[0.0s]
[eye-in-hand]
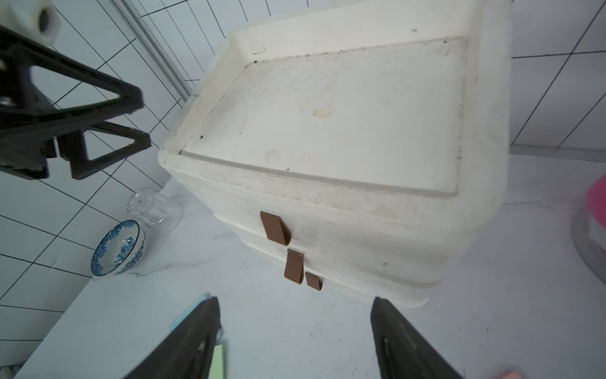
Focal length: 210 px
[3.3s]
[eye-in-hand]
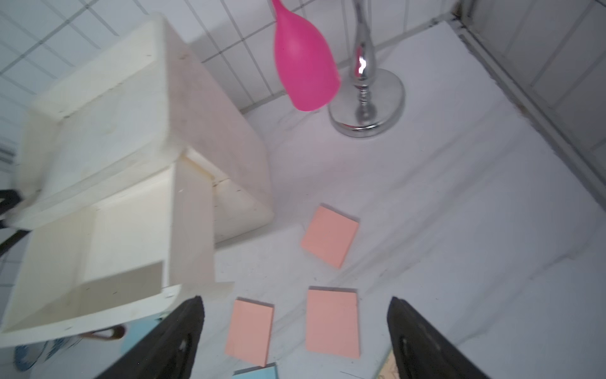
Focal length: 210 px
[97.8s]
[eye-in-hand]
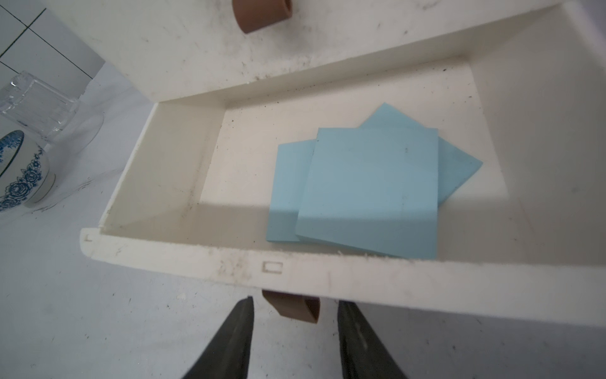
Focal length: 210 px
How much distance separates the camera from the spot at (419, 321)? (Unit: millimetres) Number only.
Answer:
122
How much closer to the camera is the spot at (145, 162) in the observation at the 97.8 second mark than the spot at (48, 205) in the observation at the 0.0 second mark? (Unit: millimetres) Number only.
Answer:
310
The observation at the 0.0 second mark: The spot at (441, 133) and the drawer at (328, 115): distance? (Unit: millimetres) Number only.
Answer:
84
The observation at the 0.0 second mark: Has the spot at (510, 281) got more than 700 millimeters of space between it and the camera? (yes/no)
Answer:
No
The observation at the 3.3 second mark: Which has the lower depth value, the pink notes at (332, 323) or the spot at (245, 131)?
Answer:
pink notes at (332, 323)
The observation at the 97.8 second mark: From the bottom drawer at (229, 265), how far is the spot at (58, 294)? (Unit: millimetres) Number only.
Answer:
275
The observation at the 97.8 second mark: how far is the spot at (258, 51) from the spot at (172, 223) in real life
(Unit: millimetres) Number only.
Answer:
137
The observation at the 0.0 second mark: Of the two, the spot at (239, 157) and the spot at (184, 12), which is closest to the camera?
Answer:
spot at (239, 157)
